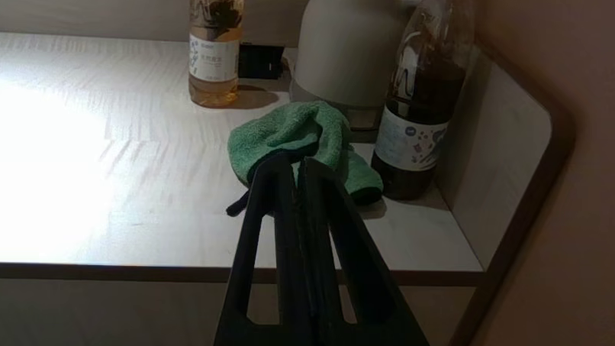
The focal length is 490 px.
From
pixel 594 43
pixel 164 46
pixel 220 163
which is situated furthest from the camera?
pixel 164 46

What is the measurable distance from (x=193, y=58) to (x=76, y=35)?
11.77 inches

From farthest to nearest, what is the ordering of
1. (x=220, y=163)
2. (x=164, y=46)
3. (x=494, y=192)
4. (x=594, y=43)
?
(x=164, y=46) → (x=220, y=163) → (x=494, y=192) → (x=594, y=43)

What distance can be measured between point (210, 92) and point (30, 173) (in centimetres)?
24.1

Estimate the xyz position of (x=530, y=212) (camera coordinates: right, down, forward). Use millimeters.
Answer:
(181, 33, 417)

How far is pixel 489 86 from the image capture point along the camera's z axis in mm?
452

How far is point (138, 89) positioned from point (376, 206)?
36.3 centimetres

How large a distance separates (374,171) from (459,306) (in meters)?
0.154

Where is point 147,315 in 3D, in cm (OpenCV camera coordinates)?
(-14.7, 13.0, 43.2)

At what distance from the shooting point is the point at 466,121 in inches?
19.09

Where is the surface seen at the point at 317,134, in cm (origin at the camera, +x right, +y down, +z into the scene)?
(0.8, -3.9, 51.8)

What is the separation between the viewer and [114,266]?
0.400 meters

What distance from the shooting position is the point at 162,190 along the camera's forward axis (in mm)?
487

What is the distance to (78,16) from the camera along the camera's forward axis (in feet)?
2.497

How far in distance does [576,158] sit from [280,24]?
552 mm

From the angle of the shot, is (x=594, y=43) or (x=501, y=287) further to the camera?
(x=501, y=287)

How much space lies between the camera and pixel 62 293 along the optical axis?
0.404 metres

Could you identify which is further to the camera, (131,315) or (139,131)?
(139,131)

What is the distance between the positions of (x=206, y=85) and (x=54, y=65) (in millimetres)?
246

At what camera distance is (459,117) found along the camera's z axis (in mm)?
497

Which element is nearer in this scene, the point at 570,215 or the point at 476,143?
the point at 570,215

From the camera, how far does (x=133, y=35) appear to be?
79.1 centimetres

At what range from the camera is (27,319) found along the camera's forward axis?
41.4 cm
